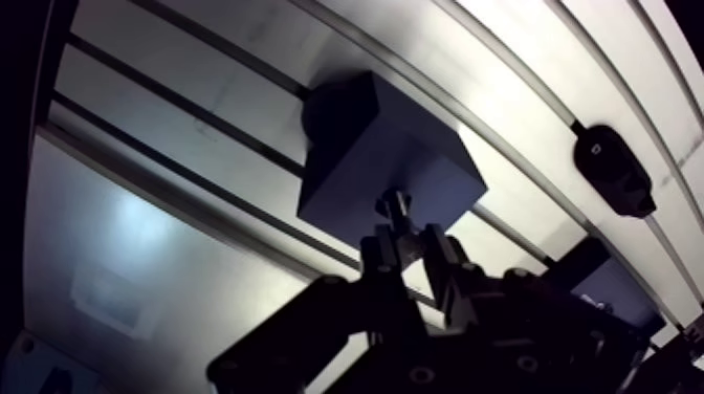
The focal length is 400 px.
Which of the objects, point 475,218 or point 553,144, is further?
point 475,218

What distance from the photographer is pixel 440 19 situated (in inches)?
8.65

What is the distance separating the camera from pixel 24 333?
40.3cm

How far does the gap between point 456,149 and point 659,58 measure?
191mm

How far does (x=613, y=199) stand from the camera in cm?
26.6

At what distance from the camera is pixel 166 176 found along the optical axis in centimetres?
28.7

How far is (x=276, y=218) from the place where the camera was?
0.313 meters

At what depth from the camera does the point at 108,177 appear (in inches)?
10.76

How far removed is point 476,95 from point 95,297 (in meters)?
0.394

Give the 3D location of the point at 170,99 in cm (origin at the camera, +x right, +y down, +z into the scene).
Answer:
(-11.5, -7.1, 25.5)

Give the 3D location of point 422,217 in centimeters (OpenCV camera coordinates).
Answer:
(4.6, 0.9, 21.3)

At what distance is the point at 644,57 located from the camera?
21.7 centimetres

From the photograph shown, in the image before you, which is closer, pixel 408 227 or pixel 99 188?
pixel 408 227

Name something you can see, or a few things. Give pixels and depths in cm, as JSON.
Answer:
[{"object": "dark blue block", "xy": [388, 157], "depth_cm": 19.5}, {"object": "small dark bolt", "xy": [395, 210], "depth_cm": 19.1}]

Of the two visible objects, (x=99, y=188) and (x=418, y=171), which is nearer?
(x=418, y=171)

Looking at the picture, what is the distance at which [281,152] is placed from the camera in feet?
0.898

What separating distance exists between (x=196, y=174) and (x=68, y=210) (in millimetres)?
128

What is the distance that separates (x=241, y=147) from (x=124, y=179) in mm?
99
